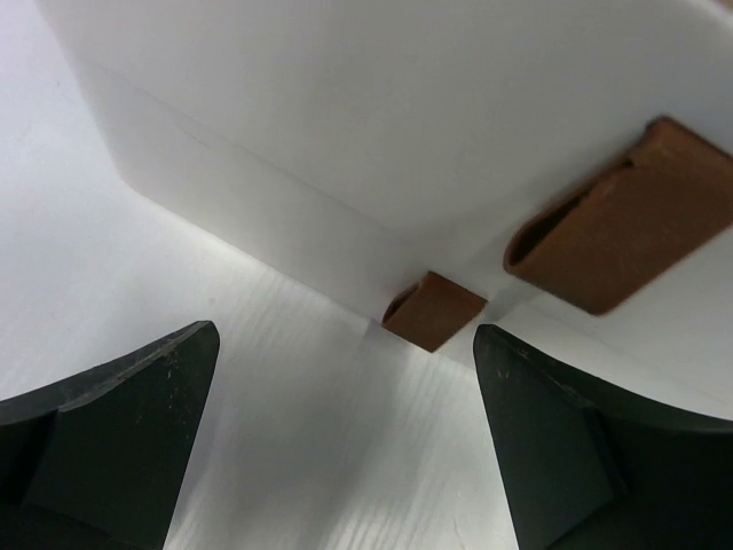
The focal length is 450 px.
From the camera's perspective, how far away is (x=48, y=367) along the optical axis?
138mm

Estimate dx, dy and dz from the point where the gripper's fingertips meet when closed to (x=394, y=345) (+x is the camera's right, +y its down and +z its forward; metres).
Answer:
(0.018, 0.007, 0.024)

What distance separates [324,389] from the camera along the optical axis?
16.2cm

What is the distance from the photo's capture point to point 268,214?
0.132m

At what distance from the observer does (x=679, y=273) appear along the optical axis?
0.082m

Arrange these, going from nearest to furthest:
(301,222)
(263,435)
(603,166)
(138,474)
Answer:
(603,166) → (138,474) → (301,222) → (263,435)

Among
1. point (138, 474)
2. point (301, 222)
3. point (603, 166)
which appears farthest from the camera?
point (301, 222)

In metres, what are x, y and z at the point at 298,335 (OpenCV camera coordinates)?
(-0.023, 0.019, 0.164)

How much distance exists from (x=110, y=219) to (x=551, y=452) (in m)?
0.152

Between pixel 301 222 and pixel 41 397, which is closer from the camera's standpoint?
pixel 41 397

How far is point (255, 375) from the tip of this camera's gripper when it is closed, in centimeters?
3.6

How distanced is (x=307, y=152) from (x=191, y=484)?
0.111 meters

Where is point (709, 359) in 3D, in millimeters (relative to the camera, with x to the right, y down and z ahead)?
(83, 18, 106)

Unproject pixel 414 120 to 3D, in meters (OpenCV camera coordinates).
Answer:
(0.009, -0.029, 0.079)

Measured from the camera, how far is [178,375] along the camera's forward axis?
12.1 cm

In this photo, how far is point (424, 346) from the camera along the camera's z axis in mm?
148

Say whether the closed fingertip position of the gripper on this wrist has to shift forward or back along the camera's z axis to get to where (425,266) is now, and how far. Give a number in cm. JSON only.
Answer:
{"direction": "back", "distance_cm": 3.1}

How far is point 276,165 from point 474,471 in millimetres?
135

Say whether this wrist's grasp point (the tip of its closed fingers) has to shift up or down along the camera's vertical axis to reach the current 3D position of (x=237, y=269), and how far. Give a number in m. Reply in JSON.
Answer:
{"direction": "up", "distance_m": 0.022}

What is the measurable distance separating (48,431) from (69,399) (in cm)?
1.3

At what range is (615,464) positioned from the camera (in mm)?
69

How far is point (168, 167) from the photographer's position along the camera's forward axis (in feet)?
0.432

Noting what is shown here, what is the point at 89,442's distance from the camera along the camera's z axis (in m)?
0.082

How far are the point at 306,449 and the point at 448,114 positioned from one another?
0.123m

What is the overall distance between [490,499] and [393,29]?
165mm

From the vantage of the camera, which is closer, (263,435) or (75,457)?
(75,457)

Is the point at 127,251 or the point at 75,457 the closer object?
the point at 75,457
